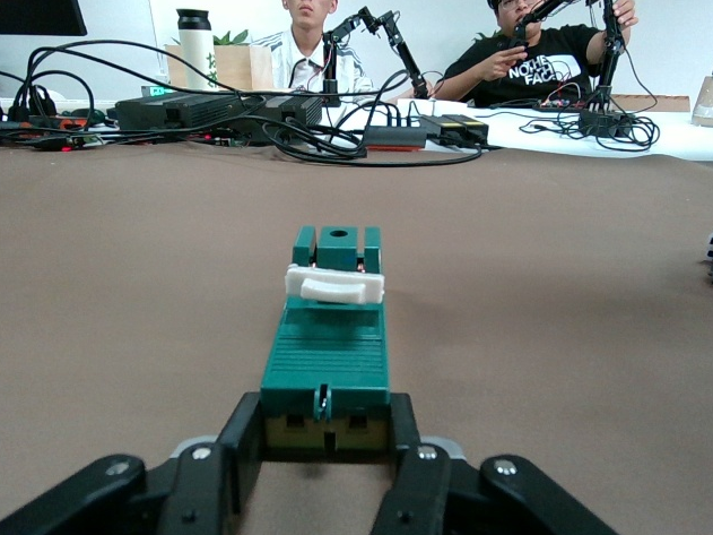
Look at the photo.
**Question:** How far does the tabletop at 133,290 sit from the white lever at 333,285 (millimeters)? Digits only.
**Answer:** 154

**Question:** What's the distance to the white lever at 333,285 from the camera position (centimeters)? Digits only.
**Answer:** 16.7

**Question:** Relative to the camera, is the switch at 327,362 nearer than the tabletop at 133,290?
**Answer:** yes

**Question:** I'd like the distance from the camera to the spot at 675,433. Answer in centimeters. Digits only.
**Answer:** 16.2

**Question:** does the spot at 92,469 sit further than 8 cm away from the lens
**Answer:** yes

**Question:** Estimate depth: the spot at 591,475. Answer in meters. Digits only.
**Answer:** 0.145

